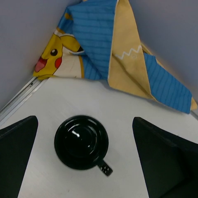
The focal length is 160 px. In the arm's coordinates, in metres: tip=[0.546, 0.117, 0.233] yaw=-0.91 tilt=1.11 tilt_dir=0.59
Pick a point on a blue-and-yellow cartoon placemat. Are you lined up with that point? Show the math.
Blue-and-yellow cartoon placemat: at (96, 37)
Spot straight below the gripper: (78, 127)
Gap right in the picture ≈ 0.030 m
Gap up in the picture ≈ 0.162 m
Picture right, in the arm's axes = (cos(yaw), sin(yaw)) = (cos(-0.91), sin(-0.91)) = (0.614, -0.790)
Picture up, in the arm's axes = (-sin(yaw), cos(yaw)) = (0.790, 0.614)
Move = gap right * picture right + gap up * picture up = 0.030 * (0.614, -0.790) + 0.162 * (0.790, 0.614) = (0.146, 0.076) m
New position = tip + move = (0.546, 0.117) + (0.146, 0.076) = (0.692, 0.193) m
Length of the move = sqrt(0.146^2 + 0.076^2) = 0.165 m
Lined up (within 0.02 m)? 0.165 >= 0.02, so no
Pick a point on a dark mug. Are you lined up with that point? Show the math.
Dark mug: at (80, 141)
Spot straight below the gripper: (78, 127)
Gap right in the picture ≈ 0.005 m
Gap up in the picture ≈ -0.023 m
Picture right, in the arm's axes = (cos(yaw), sin(yaw)) = (cos(-0.91), sin(-0.91)) = (0.614, -0.790)
Picture up, in the arm's axes = (-sin(yaw), cos(yaw)) = (0.790, 0.614)
Move = gap right * picture right + gap up * picture up = 0.005 * (0.614, -0.790) + (-0.023) * (0.790, 0.614) = (-0.015, -0.018) m
New position = tip + move = (0.546, 0.117) + (-0.015, -0.018) = (0.531, 0.099) m
Length of the move = sqrt((-0.015)^2 + (-0.018)^2) = 0.023 m
Lined up (within 0.02 m)? 0.023 >= 0.02, so no
